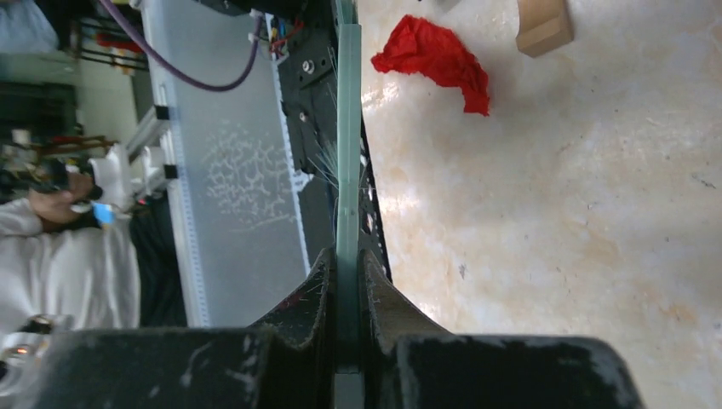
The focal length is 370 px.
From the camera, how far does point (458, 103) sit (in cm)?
28.1

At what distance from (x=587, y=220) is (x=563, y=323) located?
71 millimetres

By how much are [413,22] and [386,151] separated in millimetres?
109

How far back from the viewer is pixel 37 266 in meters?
0.792

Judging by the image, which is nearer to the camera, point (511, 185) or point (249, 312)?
point (511, 185)

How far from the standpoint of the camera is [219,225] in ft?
1.989

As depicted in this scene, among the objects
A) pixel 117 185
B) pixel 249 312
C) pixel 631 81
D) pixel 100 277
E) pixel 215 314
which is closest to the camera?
pixel 631 81

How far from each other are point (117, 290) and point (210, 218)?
1.389 ft

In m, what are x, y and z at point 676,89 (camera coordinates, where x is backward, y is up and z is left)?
(-0.190, 0.062, -0.164)

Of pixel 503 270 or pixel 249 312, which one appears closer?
pixel 503 270

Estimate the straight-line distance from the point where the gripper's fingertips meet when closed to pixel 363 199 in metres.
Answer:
0.220

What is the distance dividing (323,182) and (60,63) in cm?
682.5

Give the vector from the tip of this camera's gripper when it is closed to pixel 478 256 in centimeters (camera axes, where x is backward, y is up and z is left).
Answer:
(-13.3, -1.7, -9.4)

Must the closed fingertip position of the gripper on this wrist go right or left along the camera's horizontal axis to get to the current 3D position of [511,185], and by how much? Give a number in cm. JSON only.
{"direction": "right", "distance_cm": 10.9}

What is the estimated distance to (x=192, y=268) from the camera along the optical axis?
0.711 metres

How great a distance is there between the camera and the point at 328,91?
0.385 metres

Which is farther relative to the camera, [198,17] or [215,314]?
[215,314]

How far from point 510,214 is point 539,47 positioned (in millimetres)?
109

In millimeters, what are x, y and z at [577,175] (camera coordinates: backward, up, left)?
(-227, 20, -134)

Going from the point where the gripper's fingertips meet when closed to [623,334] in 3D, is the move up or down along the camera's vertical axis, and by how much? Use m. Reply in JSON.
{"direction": "down", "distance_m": 0.056}

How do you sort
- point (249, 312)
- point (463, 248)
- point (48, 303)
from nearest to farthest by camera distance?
point (463, 248) < point (249, 312) < point (48, 303)

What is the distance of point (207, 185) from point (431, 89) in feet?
1.508

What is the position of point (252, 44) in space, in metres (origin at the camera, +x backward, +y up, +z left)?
(-0.461, 0.204, 0.137)

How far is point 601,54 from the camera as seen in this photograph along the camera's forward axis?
0.212 meters

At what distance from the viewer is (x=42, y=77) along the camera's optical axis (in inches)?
203.23

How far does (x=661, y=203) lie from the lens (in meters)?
0.199

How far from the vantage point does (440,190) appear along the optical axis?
30.1cm
